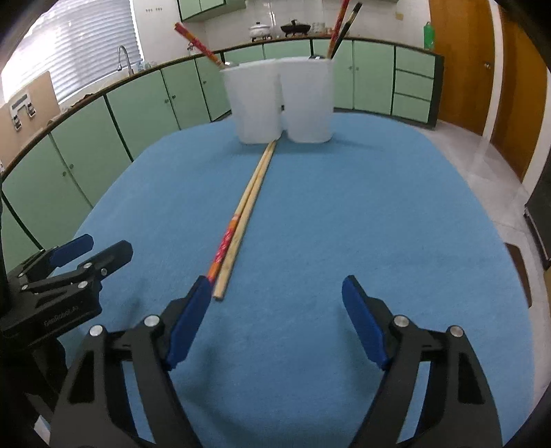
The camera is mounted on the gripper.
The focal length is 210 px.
Question: I'd like the distance from the camera to the point at (321,48). Reply in plain English.
Answer: About 1325 millimeters from the camera.

Question: From the camera, how far is the point at (100,267)? Reply in plain English.
Answer: 99 millimeters.

Question: If you measured from the camera, would the point at (387,206) or the point at (326,82) be closer? Reply in plain English.
Answer: The point at (387,206) is nearer the lens.

Question: Please report the distance between the lens and the point at (371,95). Reply in plain English.
Answer: Roughly 1491 millimeters.

